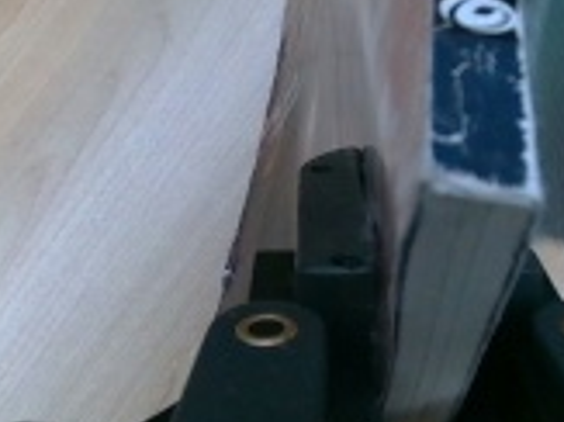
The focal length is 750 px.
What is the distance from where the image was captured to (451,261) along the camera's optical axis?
0.06 metres

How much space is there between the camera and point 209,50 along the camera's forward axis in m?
0.31

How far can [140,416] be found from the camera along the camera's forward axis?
27.7 cm

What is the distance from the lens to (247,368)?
2.76 inches

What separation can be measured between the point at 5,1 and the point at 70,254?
11.7 cm

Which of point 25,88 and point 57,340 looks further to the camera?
point 25,88

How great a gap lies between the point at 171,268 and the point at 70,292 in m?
0.04

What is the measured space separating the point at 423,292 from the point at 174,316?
0.749 feet

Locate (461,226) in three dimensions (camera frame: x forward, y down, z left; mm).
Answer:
(60, 1, -15)

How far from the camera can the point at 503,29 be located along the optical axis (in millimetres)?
63

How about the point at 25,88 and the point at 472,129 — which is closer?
the point at 472,129

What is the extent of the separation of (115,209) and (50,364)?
6.3 cm

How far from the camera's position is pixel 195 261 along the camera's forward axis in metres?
0.29

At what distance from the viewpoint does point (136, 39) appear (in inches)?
12.44

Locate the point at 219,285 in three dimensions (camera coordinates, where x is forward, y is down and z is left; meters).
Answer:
(0.289, 0.028, 0.023)

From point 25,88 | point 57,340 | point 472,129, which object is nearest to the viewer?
point 472,129

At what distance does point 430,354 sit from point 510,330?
0.46 inches

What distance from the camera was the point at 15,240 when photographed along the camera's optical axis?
295mm

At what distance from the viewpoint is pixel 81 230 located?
295mm

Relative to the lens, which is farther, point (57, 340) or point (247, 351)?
point (57, 340)

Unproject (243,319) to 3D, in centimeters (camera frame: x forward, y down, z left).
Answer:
(7.8, 1.1, 0.4)

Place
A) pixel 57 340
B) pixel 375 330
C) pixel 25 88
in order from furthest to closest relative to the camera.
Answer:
pixel 25 88 > pixel 57 340 > pixel 375 330

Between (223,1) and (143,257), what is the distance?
115mm
